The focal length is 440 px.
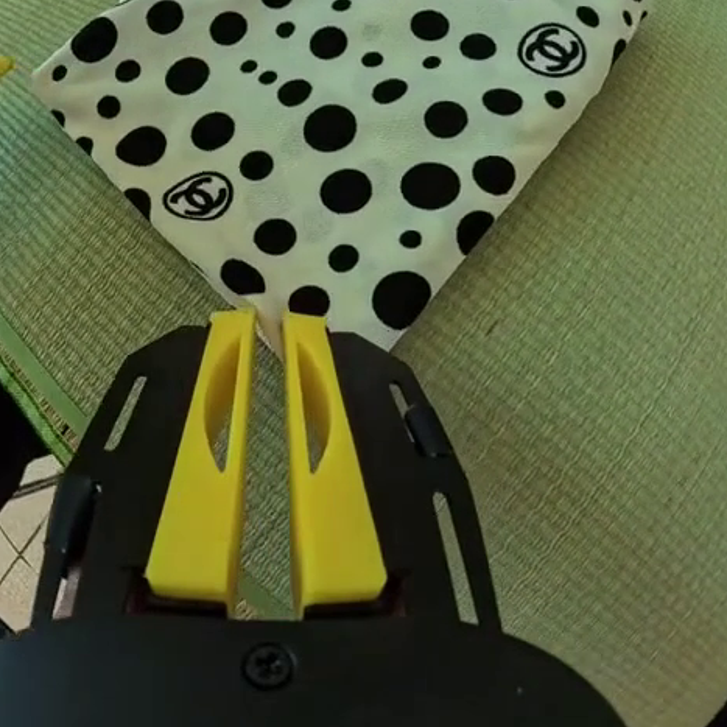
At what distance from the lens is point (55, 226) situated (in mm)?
169

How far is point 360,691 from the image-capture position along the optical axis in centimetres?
4.6

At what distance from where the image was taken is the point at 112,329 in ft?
0.551

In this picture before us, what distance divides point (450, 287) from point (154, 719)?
16.1cm

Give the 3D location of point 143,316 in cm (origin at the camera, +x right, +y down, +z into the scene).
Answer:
(-9.2, -1.9, 16.7)

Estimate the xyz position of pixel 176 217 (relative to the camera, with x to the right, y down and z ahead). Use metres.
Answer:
(-0.076, -0.061, 0.163)

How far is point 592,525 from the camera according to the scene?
0.167 metres

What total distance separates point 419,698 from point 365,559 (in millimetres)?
24

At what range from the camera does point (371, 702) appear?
1.78 inches

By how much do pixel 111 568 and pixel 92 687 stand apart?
21 mm

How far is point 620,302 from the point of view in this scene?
172 mm

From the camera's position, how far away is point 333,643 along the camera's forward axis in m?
0.051

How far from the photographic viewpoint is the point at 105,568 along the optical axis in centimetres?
5.5

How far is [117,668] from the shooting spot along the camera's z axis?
4.1cm

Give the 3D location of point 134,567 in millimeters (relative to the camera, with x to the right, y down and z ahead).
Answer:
(-33, 32, 57)

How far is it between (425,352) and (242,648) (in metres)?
0.140
